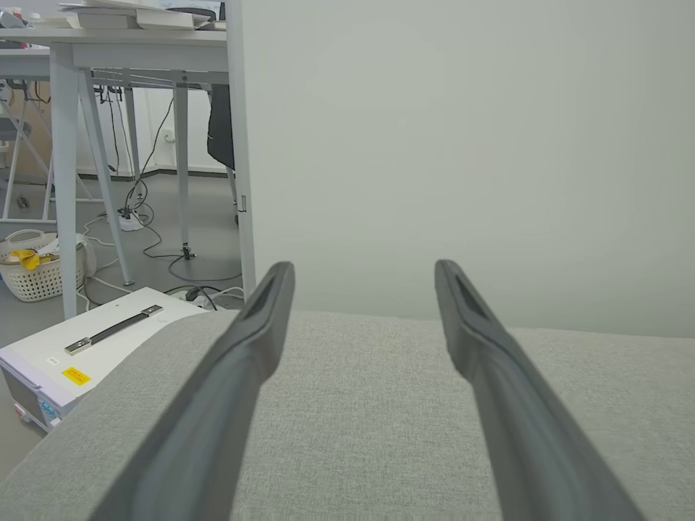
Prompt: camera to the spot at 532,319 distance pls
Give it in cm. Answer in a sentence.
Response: That's 65.2 cm.

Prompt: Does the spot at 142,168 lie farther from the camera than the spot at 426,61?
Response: Yep.

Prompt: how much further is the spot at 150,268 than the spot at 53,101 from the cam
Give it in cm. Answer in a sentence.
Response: The spot at 150,268 sits 52.3 cm further back.

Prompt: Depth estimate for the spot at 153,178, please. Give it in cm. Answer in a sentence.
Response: Its depth is about 252.1 cm.

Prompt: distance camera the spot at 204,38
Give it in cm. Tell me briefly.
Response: Around 62.3 cm.

